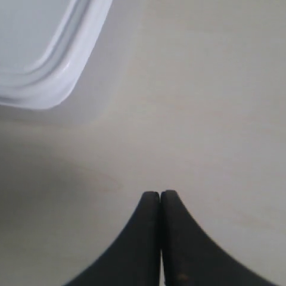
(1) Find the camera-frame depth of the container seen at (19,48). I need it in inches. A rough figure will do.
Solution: 5
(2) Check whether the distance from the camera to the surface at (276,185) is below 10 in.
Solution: Yes
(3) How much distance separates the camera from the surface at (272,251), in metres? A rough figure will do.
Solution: 0.15
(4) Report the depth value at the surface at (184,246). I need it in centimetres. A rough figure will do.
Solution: 8
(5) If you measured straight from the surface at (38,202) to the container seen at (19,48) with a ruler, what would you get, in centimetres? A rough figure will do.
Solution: 9
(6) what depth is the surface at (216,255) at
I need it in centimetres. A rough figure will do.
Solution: 7
